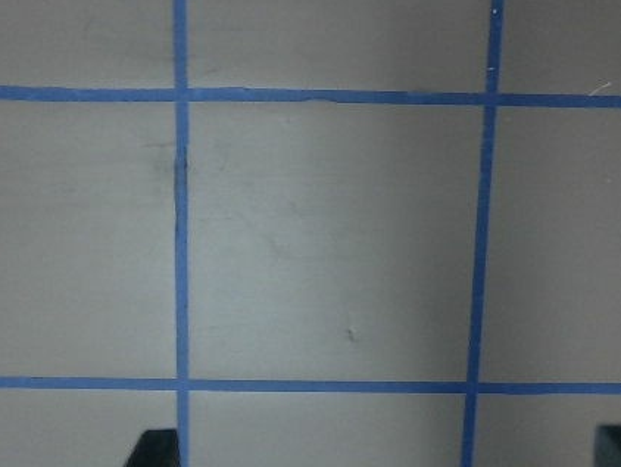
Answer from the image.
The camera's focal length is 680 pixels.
Input: How far are the surface at (314, 261) and the surface at (152, 24) from each other?
Options: 9 inches | 14 inches | 24 inches | 39 inches
Output: 9 inches
Input: Tell me how far it is between the surface at (152, 177) and the surface at (214, 142). No need to be exact.
Output: 2 inches
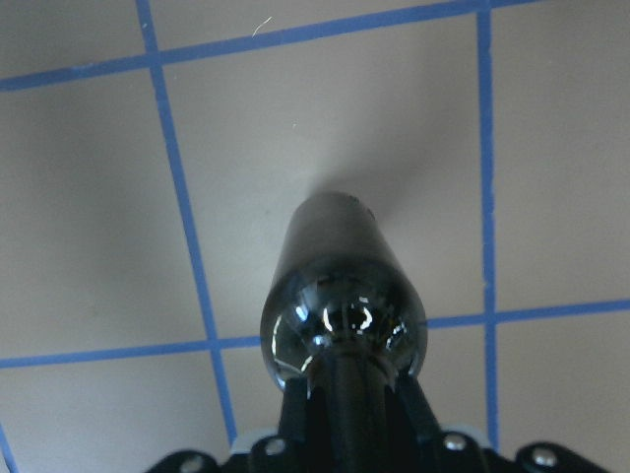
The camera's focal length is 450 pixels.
Input: How far are the surface at (96, 354) and the surface at (101, 58) from each other?
Options: 6 inches | 10 inches
Output: 10 inches
Input: Tell me how far it is between the surface at (69, 340) and the surface at (284, 283).
Options: 9 inches | 13 inches
Output: 13 inches
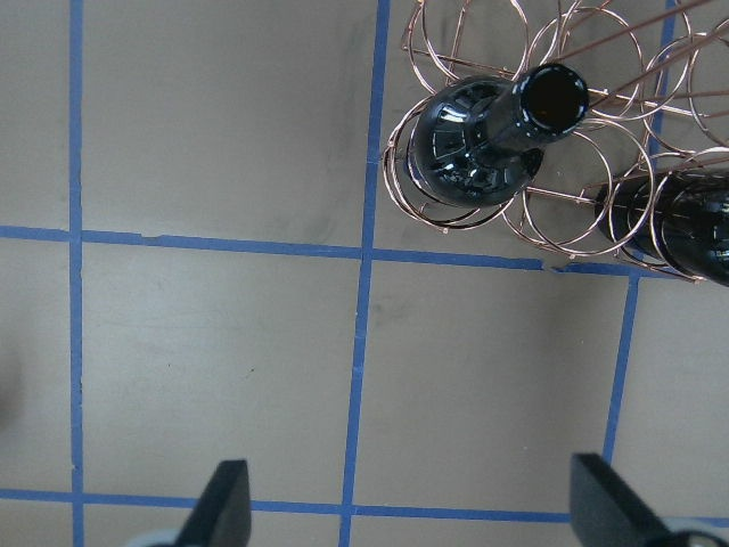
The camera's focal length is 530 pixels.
Input: How far are the surface at (695, 26) and the surface at (587, 202) from each other?
Options: 7 inches | 3 inches | 2 inches
Output: 7 inches
Input: Tell me how far it is between the surface at (179, 468) and the surface at (453, 237).
Options: 49 inches | 25 inches | 13 inches
Output: 13 inches
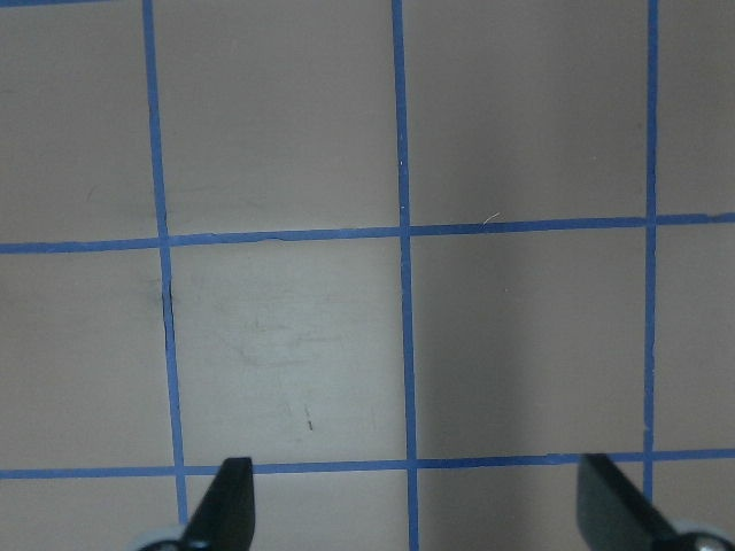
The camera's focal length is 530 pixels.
Input: How far are the surface at (544, 514) and the surface at (416, 223) from each other?
Options: 13 inches | 22 inches
Output: 13 inches
Input: Tell me how far it is between the surface at (16, 169) and the surface at (317, 372).
Options: 31 inches | 7 inches | 14 inches | 66 inches
Output: 14 inches
